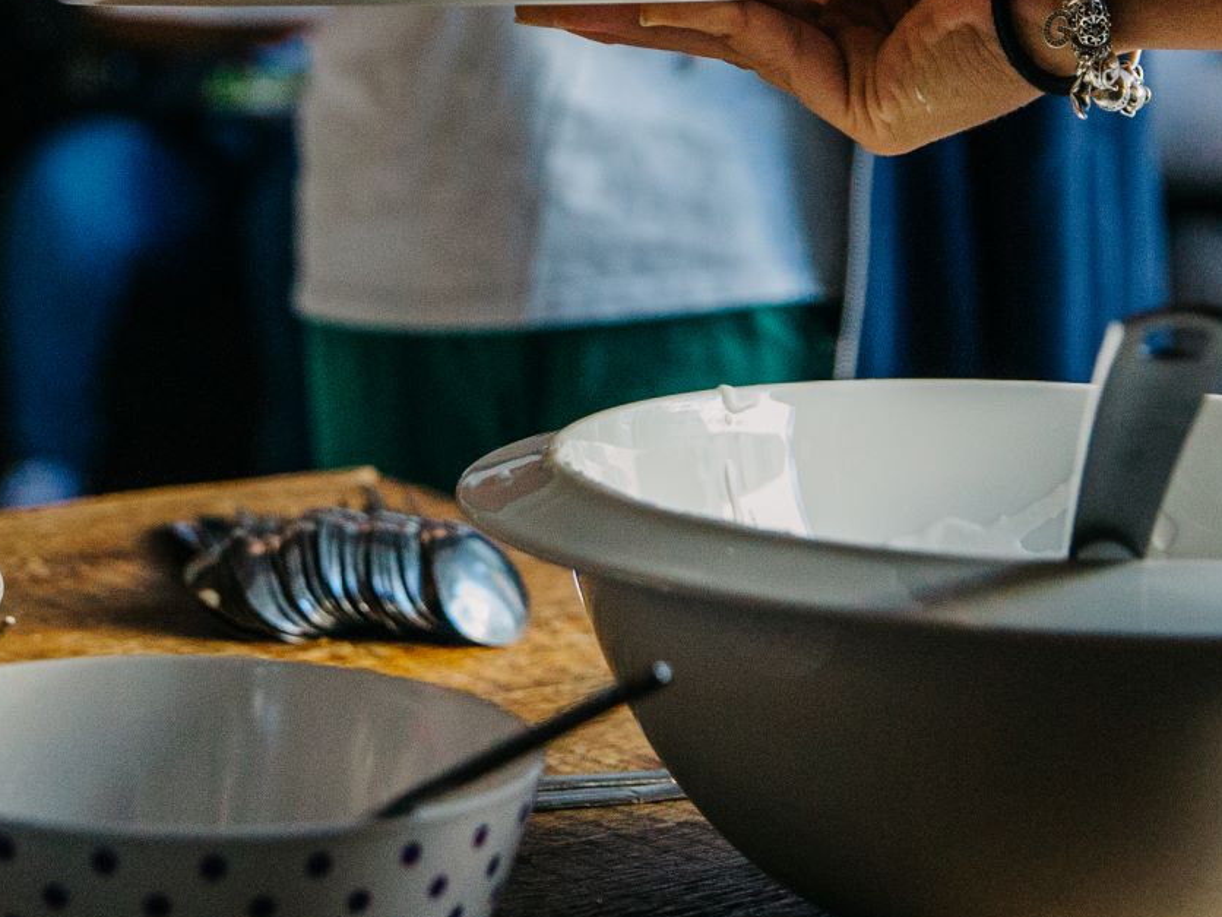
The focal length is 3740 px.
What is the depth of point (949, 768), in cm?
89.5
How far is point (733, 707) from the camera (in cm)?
92.5
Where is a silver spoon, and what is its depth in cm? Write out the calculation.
Pixel: (529, 739)
Opposite edges: (369, 818), (676, 667)
Apparent span = √((676 - 369)² + (818 - 667)²) = 342 px
Actual span ≈ 7.8 cm
Depth = focal length · actual span / apparent span = 3740 · 7.8 / 342 = 85.3 cm
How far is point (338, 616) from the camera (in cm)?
121.4
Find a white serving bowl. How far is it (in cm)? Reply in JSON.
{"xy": [1031, 663], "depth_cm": 87.9}
